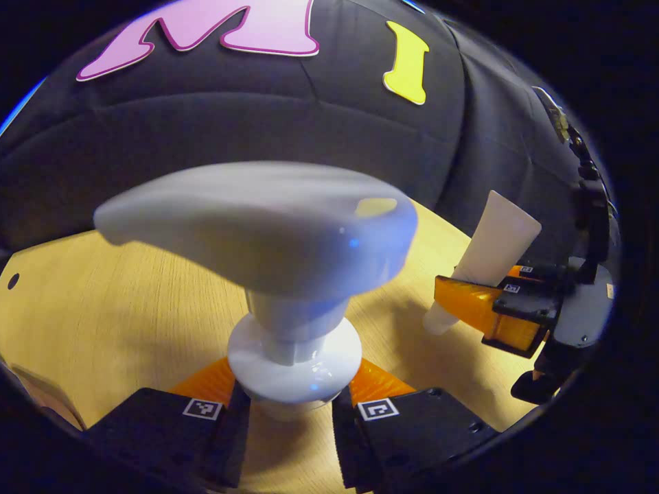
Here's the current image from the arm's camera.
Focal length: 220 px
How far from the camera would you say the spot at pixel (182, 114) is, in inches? roughly 8 inches
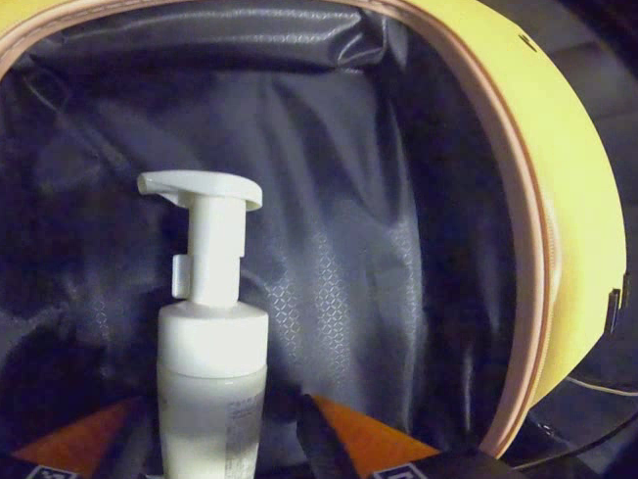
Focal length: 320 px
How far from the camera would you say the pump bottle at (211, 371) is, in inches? roughly 4 inches
